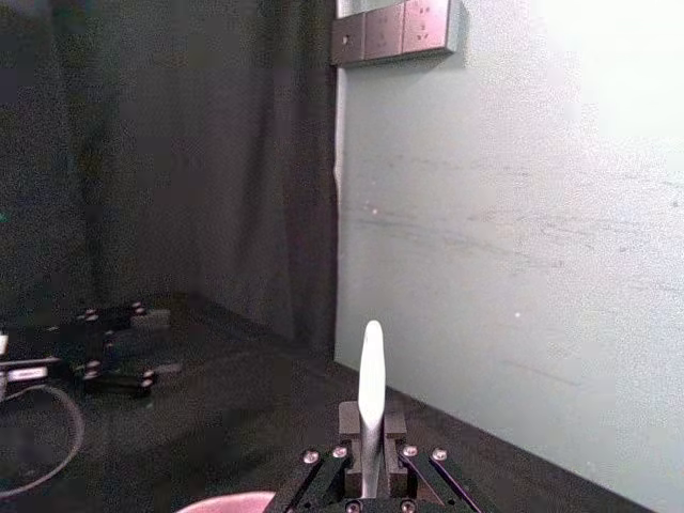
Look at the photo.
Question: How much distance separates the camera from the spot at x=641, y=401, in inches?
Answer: Roughly 24.7 in

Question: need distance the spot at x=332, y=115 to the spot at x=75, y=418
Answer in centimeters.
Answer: Roughly 72.3 cm

